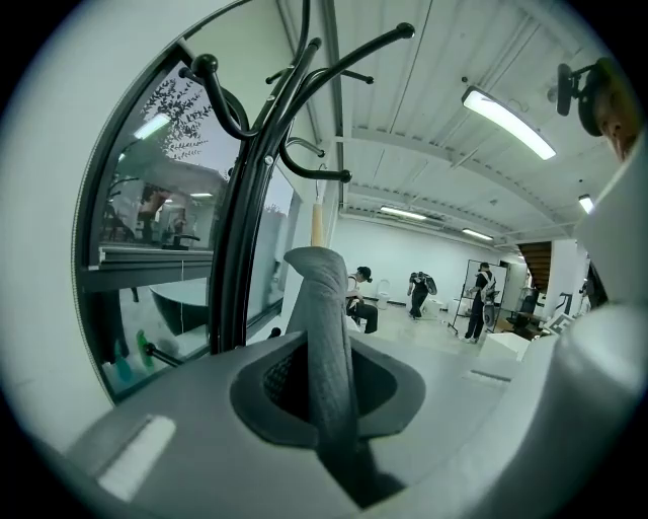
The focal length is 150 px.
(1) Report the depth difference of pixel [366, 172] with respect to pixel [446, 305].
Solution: -1.23 m
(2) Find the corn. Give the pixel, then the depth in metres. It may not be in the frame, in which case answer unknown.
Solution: unknown
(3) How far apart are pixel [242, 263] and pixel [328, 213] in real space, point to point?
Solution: 2.41 m
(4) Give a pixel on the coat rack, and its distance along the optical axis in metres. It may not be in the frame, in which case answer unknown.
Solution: [247, 202], 0.16 m
